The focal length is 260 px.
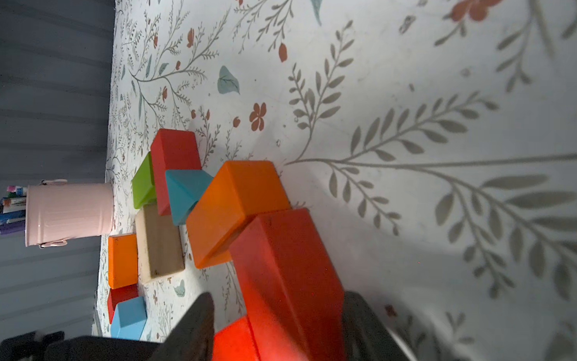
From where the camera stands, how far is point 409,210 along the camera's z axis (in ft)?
0.299

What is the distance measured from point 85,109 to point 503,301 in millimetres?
675

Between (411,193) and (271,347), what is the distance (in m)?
0.073

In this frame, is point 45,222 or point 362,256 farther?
point 45,222

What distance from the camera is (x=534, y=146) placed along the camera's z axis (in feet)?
0.222

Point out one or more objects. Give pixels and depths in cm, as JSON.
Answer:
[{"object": "orange brick", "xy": [236, 209], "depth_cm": 11.7}, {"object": "teal wedge", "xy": [185, 192], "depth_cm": 16.3}, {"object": "dark red brick", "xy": [283, 273], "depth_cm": 10.0}]

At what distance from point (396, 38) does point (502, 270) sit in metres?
0.075

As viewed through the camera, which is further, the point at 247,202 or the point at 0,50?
the point at 0,50

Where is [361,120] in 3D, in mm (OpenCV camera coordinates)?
(29, -22, 103)

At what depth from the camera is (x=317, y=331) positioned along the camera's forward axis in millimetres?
96

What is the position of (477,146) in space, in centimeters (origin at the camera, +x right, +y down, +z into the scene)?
(5.5, -0.9, 7.6)

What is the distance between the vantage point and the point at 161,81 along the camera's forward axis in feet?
0.907

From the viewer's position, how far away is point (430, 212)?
87 millimetres

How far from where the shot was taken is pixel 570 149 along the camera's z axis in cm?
6.3

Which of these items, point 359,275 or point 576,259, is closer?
point 576,259

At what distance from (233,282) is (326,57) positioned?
0.459 ft

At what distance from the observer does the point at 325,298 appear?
0.342 ft

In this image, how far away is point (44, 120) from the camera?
0.484 m
